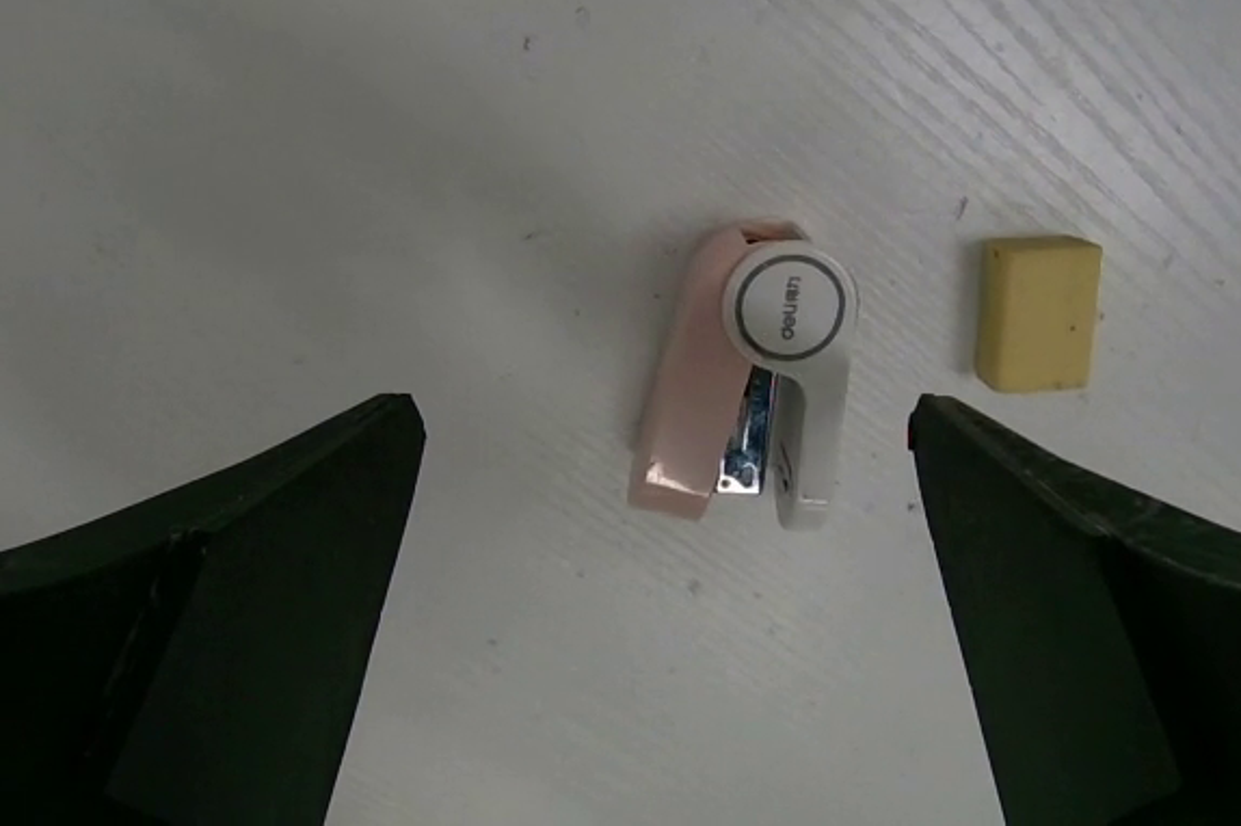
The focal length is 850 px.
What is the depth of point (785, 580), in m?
0.205
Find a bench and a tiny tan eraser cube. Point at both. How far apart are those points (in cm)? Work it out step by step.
Bench: pixel (325, 48), depth ≈ 16.2 cm
Tiny tan eraser cube: pixel (1041, 308), depth ≈ 17.9 cm
Gap across the image ≈ 15.3 cm
Depth gap = 17.9 − 16.2 = 1.7 cm
Total distance = √(gap across the image² + depth gap²) = √(15.3² + 1.7²) = 15.4 cm
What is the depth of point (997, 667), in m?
0.112
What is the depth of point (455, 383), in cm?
18.4
